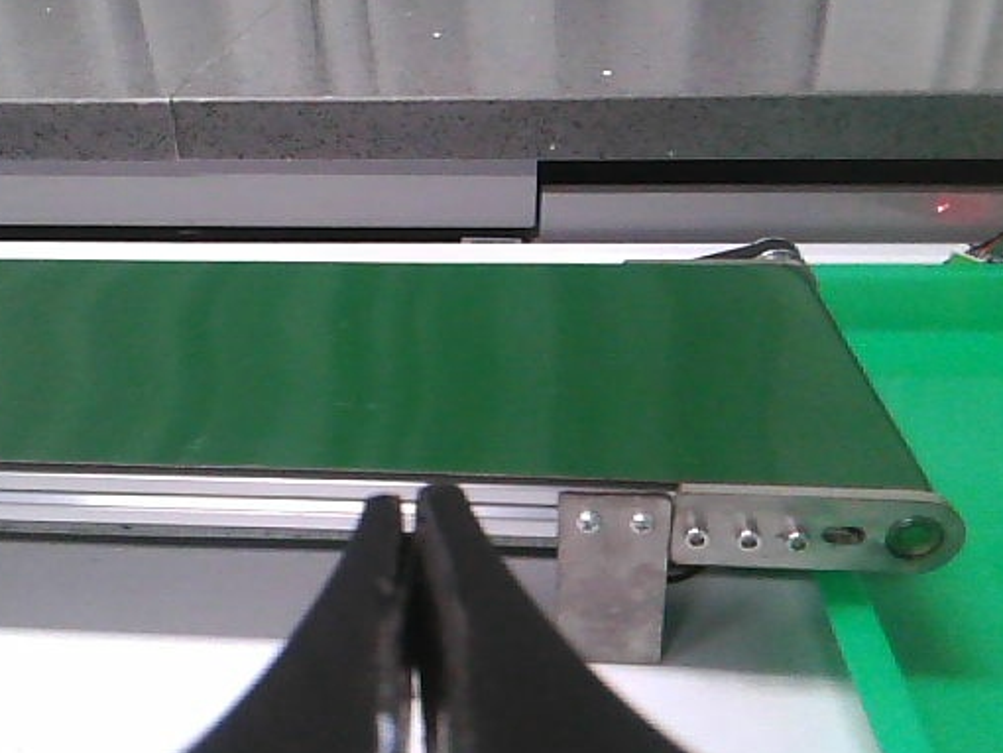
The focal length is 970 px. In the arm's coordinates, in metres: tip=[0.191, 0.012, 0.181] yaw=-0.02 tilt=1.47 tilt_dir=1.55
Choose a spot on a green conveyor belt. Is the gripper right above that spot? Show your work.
Green conveyor belt: at (274, 360)
Going straight down, the gripper lands: below the image
Error right in the image: about -0.054 m
Error up in the image: about 0.223 m
Image right, in the arm's axes = (cos(yaw), sin(yaw)) = (cos(-0.02), sin(-0.02)) = (1.000, -0.020)
Image up, in the arm's axes = (-sin(yaw), cos(yaw)) = (0.020, 1.000)
Move = error right * image right + error up * image up = -0.054 * (1.000, -0.020) + 0.223 * (0.020, 1.000) = (-0.050, 0.224) m
Goal = tip + move = (0.191, 0.012) + (-0.050, 0.224) = (0.141, 0.236) m
Distance to move = sqrt((-0.050)^2 + 0.224^2) = 0.230 m
Lined up (within 0.02 m)? 0.230 >= 0.02, so no
